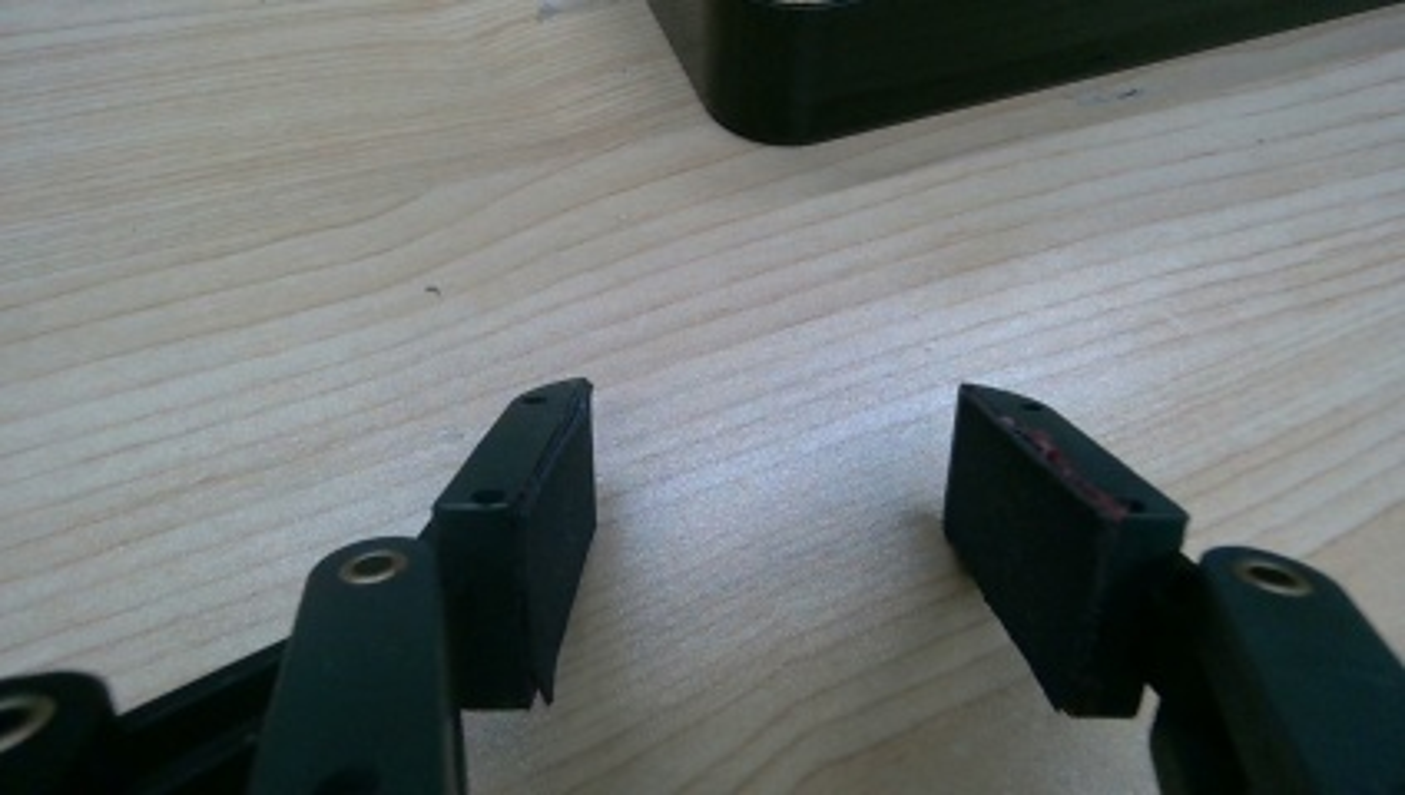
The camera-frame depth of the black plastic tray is 13.4 cm.
